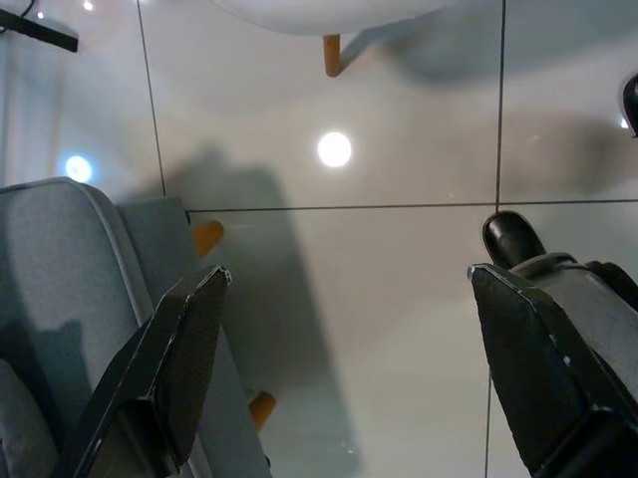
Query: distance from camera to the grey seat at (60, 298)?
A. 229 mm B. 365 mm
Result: B
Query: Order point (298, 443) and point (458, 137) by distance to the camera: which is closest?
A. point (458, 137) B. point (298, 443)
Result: A
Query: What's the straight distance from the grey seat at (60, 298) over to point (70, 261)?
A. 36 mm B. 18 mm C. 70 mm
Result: A
